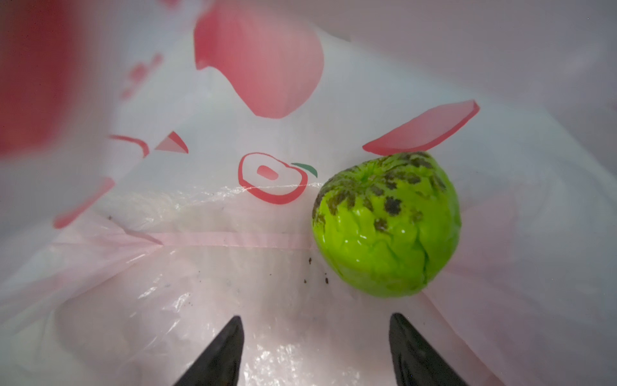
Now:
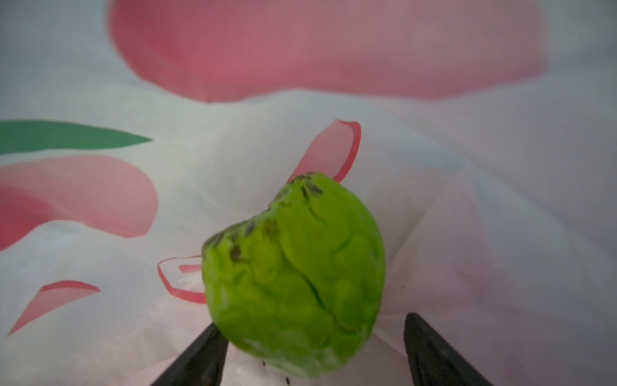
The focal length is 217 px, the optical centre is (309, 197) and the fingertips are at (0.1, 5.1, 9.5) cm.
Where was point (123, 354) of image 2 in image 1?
[183, 214]
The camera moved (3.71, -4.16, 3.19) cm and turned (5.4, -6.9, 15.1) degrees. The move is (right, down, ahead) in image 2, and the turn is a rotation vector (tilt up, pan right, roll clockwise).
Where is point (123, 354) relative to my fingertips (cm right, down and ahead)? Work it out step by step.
Same point in image 1: (183, 214)
Lens distortion: small, but non-square pixels can throw off triangulation
Depth ≈ 15.0 cm
Right of the camera ≈ -13.0 cm
Down from the camera ≈ 10.2 cm
Offset = (right, down, depth) − fingertips = (-13.0, 10.2, 15.0) − (0.1, 5.1, 9.5) = (-13.1, 5.1, 5.5) cm
Would the fingertips close on that exact spot? no
